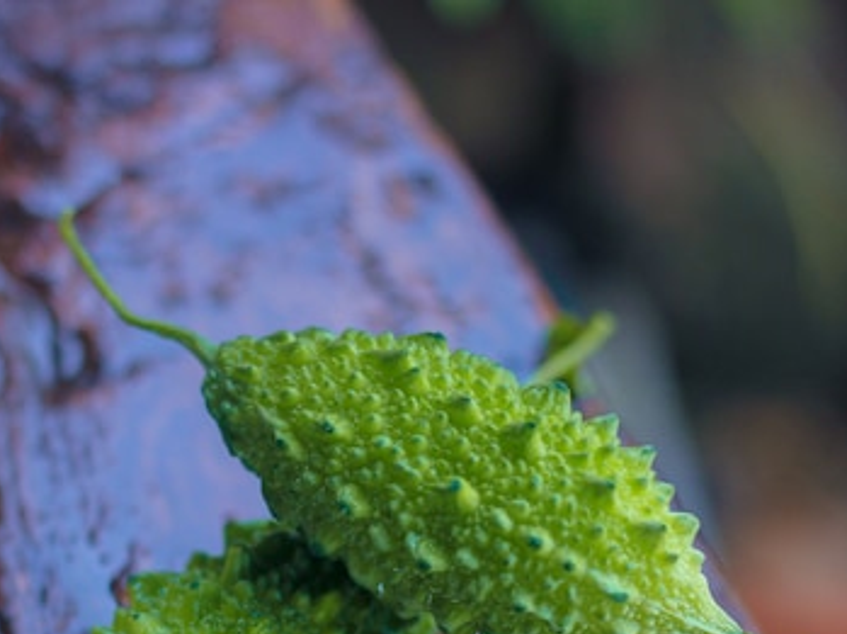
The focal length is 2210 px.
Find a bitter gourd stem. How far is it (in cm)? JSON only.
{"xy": [120, 304], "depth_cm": 27.1}
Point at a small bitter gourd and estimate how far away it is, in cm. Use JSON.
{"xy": [459, 489], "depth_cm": 24.0}
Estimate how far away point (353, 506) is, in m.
0.245
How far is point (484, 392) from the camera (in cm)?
24.8
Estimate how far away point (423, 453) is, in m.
0.245
